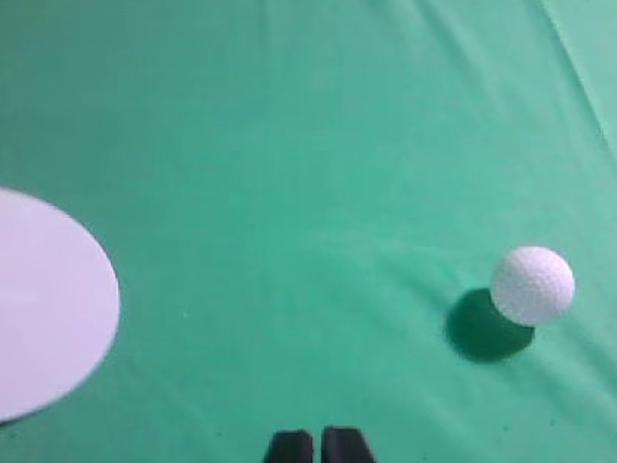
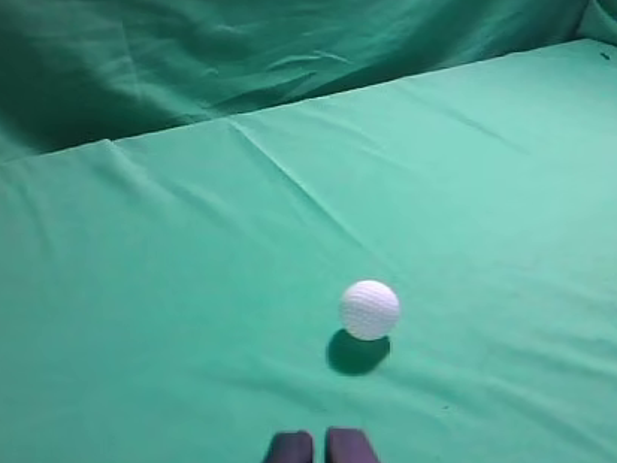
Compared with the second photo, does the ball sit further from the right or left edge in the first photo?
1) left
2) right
1

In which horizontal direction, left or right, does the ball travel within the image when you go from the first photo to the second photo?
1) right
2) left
2

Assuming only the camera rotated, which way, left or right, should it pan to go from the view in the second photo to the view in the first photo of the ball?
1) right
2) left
2

